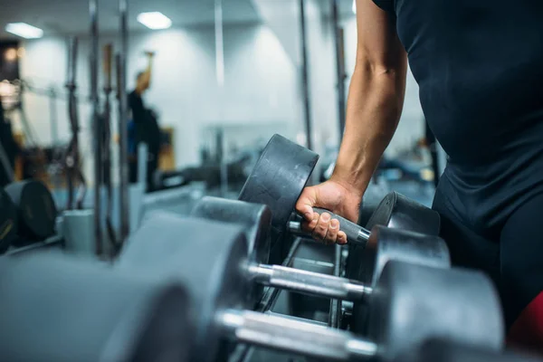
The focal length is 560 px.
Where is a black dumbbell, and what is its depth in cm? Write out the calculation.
Position in the image: (307, 280)
Endpoints: (191, 214), (450, 265)
Span in pixels = sqrt((450 - 191)**2 + (265 - 214)**2) = 264 px
Actual span ~ 36.0 cm
Distance = focal length * actual span / span in pixels = 560 * 36.0 / 264 = 76.4 cm
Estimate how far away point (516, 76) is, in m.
0.808
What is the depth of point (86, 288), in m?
0.552
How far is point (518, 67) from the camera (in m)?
0.804
